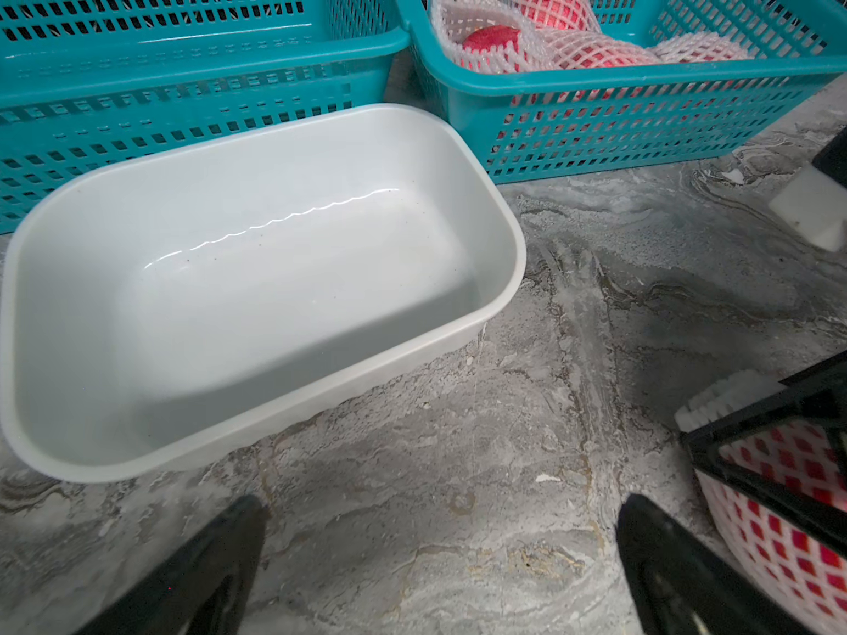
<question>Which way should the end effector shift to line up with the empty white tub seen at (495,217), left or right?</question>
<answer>Right</answer>
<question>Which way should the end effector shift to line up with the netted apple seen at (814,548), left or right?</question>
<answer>Right</answer>
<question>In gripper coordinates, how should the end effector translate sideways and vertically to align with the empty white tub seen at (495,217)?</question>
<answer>Right: 31 millimetres, up: 35 millimetres</answer>
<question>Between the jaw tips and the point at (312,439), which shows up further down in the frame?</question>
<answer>The jaw tips</answer>
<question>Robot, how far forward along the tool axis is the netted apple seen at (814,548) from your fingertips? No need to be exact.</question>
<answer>36 millimetres</answer>
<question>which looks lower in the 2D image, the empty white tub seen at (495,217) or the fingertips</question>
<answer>The fingertips</answer>
